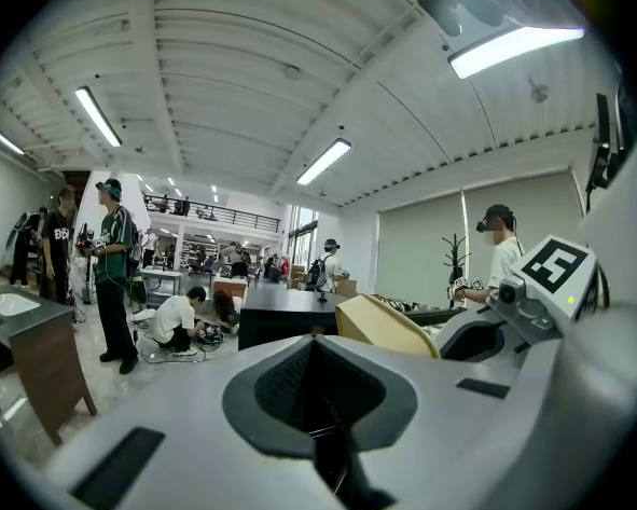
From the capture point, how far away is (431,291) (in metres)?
2.330

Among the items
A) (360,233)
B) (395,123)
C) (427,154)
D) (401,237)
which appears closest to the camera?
(395,123)

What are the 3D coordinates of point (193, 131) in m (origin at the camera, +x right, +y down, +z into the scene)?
(-1.690, -1.726, 1.565)

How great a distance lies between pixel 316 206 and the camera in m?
3.690

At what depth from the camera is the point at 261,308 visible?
0.942ft

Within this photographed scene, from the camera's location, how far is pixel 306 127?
67.13 inches

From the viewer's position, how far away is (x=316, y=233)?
4.625 meters

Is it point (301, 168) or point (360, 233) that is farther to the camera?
point (360, 233)

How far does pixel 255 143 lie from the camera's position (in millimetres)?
1977

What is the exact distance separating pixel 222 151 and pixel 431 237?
3.635 meters

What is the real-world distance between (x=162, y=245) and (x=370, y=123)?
5.969 m

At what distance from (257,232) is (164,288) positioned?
2720 millimetres

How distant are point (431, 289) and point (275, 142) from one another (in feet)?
10.650

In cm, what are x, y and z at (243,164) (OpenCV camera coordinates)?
(-129.8, -159.0, 246.8)

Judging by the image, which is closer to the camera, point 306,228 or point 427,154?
point 427,154

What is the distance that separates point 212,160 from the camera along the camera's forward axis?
2.277 meters

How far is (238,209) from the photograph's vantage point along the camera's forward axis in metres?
4.117

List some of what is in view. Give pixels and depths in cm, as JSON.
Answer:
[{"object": "container", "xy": [385, 327], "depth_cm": 15.8}, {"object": "fridge", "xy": [282, 316], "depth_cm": 29.9}]
